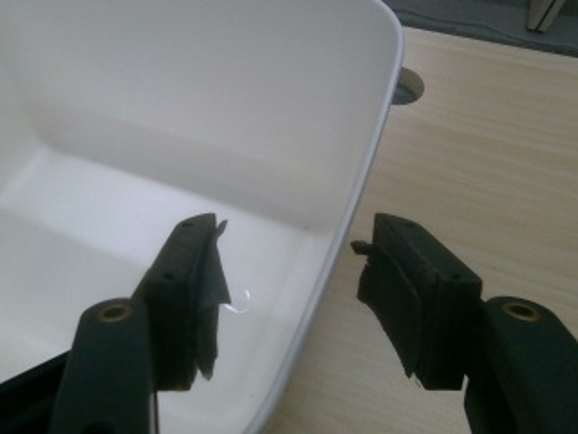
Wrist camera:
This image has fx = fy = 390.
- est. distance the spot at (338, 286) to the white plastic tub seen at (149, 109): 17 centimeters
- extra camera distance the spot at (338, 286) compared to the spot at (165, 353): 17 centimeters
- viewer distance to the spot at (154, 125): 26 centimeters
- direct distance the spot at (421, 319)–the spot at (235, 234): 19 centimeters
- camera distance difference the spot at (311, 288) vs the spot at (421, 319): 17 centimeters
